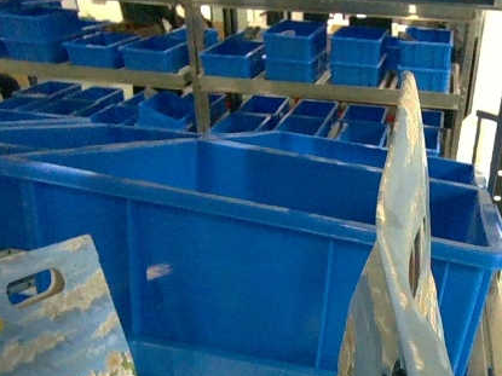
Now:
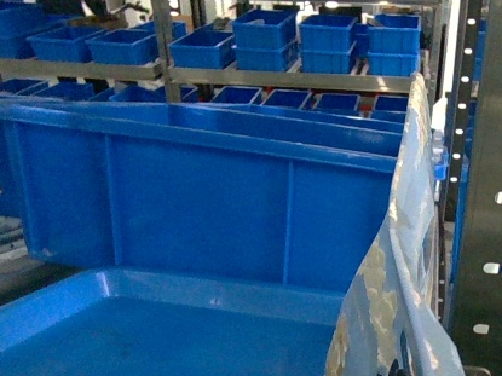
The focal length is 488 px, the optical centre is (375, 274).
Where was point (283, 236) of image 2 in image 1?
[318, 317]
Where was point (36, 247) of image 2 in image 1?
hidden
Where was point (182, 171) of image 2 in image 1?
[209, 242]
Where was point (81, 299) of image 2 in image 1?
out of view
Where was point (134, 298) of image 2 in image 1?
[152, 374]
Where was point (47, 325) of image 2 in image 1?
out of view
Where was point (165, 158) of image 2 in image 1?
[191, 228]
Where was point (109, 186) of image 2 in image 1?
[129, 253]
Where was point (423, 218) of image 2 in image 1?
moved
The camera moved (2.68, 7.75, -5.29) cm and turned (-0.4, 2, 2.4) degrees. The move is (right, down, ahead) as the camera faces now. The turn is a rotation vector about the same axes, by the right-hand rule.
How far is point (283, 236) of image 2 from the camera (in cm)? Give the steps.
Same point in image 1: (318, 317)
Lens distortion: small
Without the rotation = (318, 317) rotated by (0.4, -2, -2.4) degrees = (302, 316)
Parallax in y = 316 - 236 = 80 px
Pixels from centre = 316 - 274 = 42 px
Depth = (focal length * move down - pixels from centre * move ahead) / parallax = (488 * 7.75 - 42 * (-5.29)) / 80 = (3782 - (-222.18)) / 80 = 4004.18 / 80 = 50.1 cm
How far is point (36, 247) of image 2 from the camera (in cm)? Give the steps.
Same point in image 1: hidden, so can't triangulate
Depth ≈ 53.8 cm
